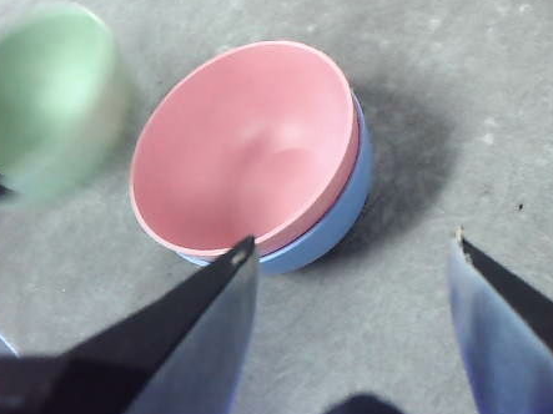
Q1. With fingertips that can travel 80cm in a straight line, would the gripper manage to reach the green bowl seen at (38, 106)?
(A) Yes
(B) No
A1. (A) Yes

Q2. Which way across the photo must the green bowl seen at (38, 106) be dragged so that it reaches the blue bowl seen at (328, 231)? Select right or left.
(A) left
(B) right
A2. (B) right

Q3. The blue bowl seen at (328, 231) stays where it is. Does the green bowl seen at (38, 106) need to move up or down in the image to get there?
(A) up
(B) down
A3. (B) down

